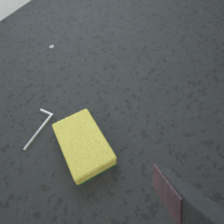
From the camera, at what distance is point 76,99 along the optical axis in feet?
1.140

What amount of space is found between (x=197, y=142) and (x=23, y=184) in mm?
261

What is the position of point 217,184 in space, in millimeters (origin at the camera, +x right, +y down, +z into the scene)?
(131, 89, 263)

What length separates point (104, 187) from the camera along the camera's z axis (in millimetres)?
260

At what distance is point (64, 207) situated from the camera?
0.808ft

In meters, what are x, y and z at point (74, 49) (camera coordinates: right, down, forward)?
(-0.096, -0.160, 0.441)

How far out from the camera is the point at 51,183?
0.859ft

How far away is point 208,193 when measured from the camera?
0.258 meters

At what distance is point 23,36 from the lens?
49.0 centimetres

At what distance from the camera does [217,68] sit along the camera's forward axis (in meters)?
0.384

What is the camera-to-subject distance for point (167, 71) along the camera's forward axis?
38.4 cm
